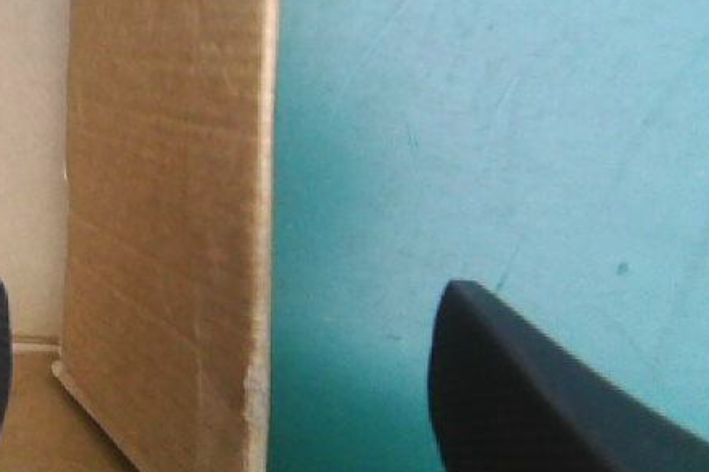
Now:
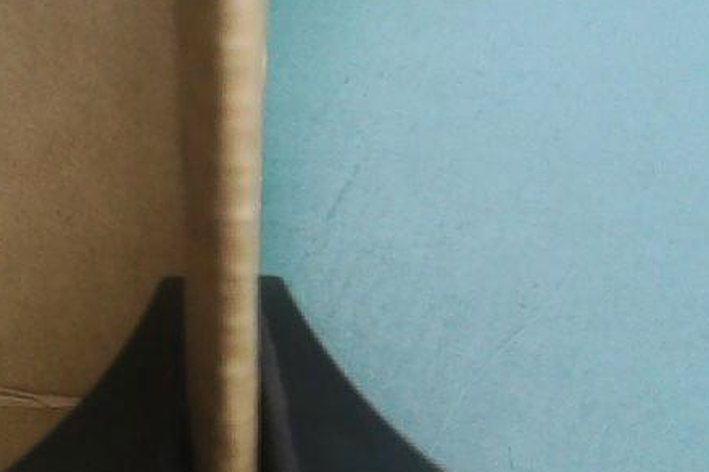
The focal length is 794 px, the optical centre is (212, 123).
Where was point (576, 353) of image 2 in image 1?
[479, 5]
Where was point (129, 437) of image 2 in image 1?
on the gripper
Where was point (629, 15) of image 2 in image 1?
out of view
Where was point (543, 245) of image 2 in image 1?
out of view
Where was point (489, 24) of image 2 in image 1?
out of view
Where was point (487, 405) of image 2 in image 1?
[378, 86]
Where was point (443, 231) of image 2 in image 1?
out of view
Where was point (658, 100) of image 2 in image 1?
out of view
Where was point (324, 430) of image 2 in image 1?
on the gripper
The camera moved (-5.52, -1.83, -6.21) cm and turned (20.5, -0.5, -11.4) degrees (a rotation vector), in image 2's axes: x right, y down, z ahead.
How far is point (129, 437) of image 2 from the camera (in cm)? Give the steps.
In image 1: it moves with the camera, so can't triangulate
Depth by eye ≈ 7.6 cm
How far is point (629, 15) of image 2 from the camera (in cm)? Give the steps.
In image 1: out of view, so can't triangulate
Depth by eye ≈ 33.8 cm
